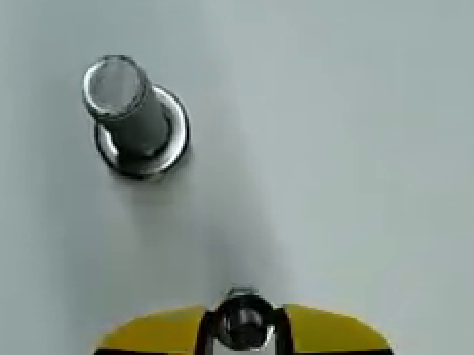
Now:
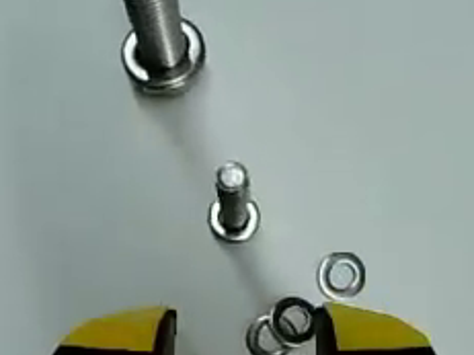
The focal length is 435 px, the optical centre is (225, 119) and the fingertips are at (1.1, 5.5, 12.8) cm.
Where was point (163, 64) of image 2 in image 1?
[139, 154]
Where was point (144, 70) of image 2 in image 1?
[119, 154]
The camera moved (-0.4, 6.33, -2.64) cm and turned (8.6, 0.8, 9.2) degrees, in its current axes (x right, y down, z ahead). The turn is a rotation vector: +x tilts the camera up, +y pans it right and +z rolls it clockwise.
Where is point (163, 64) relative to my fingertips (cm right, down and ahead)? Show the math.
Same point in image 1: (139, 154)
Lens distortion: small
Without the rotation = (139, 154) rotated by (-8.6, -0.8, -9.2) degrees = (143, 235)
Shift in y = 235 - 64 = 171 px
Pixels from centre = 235 - 119 = 116 px
Depth = (focal length × move down - pixels from centre × move ahead) / shift = (435 × 6.33 - 116 × (-2.64)) / 171 = (2753.55 - (-306.24)) / 171 = 3059.79 / 171 = 17.9 cm
Right of the camera = (x - centre x) × depth / focal length = (163 - 225) × 17.9 / 435 = -2.6 cm
Down from the camera = (y - centre y) × depth / focal length = (64 - 119) × 17.9 / 435 = -2.3 cm
From the fingertips = (right, down, depth) - fingertips = (-2.6, -2.3, 17.9) - (1.1, 5.5, 12.8) = (-3.7, -7.8, 5.1) cm
Is that point where the fingertips would close? no
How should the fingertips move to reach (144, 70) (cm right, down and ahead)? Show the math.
Same point in image 1: (119, 154)
Lens distortion: small
Without the rotation = (119, 154) rotated by (-8.6, -0.8, -9.2) degrees = (122, 239)
Shift in y = 239 - 70 = 169 px
Pixels from centre = 239 - 119 = 120 px
Depth = (focal length × move down - pixels from centre × move ahead) / shift = (435 × 6.33 - 120 × (-2.64)) / 169 = (2753.55 - (-316.8)) / 169 = 3070.35 / 169 = 18.2 cm
Right of the camera = (x - centre x) × depth / focal length = (144 - 225) × 18.2 / 435 = -3.4 cm
Down from the camera = (y - centre y) × depth / focal length = (70 - 119) × 18.2 / 435 = -2.1 cm
From the fingertips = (right, down, depth) - fingertips = (-3.4, -2.1, 18.2) - (1.1, 5.5, 12.8) = (-4.5, -7.6, 5.4) cm
Is that point where the fingertips would close? no
